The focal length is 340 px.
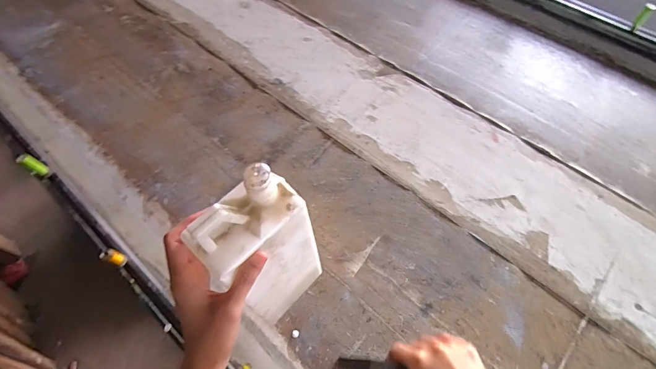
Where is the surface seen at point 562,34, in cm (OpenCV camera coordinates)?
(50.4, -32.2, 74.1)

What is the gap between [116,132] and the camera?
608 millimetres

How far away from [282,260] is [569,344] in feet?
1.30

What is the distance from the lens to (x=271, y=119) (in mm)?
634

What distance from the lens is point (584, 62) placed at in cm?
69.9

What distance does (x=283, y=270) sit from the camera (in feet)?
1.15

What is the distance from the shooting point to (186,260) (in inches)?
11.50

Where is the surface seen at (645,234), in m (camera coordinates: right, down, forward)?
(0.477, 0.076, 0.518)

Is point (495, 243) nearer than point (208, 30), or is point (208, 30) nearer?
point (495, 243)

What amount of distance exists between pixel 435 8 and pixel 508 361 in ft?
2.31

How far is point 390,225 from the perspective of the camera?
1.735ft

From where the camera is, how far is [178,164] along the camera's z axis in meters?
0.58

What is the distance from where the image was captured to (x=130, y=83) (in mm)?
680

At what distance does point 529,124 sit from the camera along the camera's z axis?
61.9 cm

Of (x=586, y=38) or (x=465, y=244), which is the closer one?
(x=465, y=244)

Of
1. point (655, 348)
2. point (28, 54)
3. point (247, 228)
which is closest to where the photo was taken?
point (247, 228)

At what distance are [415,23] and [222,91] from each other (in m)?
0.44

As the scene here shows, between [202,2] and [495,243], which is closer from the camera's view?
[495,243]

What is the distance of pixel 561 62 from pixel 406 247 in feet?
1.73

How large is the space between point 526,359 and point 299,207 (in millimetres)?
376

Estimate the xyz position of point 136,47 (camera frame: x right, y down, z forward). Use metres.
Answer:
(-0.405, -0.289, 0.728)

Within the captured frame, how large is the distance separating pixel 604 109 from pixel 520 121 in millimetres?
166

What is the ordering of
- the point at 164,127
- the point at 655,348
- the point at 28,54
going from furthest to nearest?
the point at 28,54, the point at 164,127, the point at 655,348
